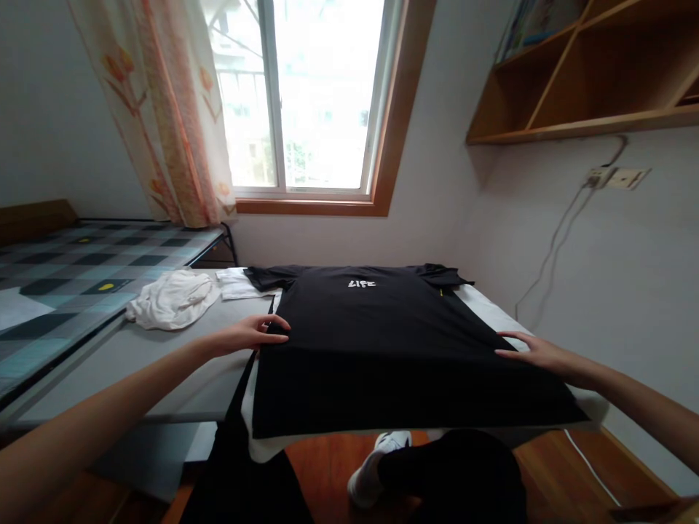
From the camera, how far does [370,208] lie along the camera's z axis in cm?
135.9

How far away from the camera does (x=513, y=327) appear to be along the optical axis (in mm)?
510

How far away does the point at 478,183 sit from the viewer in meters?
1.32

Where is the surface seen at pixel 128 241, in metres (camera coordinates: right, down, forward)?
(-1.024, -0.127, 0.981)

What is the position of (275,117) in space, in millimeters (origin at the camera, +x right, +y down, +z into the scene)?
(-358, -916, 1080)

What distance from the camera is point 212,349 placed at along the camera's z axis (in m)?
0.30

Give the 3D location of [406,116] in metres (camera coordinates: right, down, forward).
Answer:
(0.254, -0.873, 1.073)

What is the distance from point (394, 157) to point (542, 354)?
47.22 inches

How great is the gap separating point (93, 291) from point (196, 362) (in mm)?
716

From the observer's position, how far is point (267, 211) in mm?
1280

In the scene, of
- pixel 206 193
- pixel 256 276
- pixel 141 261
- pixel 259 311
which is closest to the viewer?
pixel 259 311

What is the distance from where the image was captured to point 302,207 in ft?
4.27

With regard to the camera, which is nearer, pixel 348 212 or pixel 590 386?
pixel 590 386

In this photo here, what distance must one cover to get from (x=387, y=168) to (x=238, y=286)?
42.52 inches

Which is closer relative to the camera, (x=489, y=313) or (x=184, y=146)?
(x=489, y=313)

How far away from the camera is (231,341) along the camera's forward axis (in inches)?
12.59

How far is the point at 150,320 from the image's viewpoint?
42.8cm

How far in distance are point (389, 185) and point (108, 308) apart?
132.7 cm

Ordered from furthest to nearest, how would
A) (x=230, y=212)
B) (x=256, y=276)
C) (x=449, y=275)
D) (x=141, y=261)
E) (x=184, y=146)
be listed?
1. (x=230, y=212)
2. (x=184, y=146)
3. (x=141, y=261)
4. (x=449, y=275)
5. (x=256, y=276)

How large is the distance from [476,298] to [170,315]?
0.70 m

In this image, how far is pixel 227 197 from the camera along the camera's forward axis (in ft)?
3.96

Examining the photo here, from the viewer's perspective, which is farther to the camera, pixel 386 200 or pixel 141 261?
pixel 386 200

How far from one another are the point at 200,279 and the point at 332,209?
937 mm
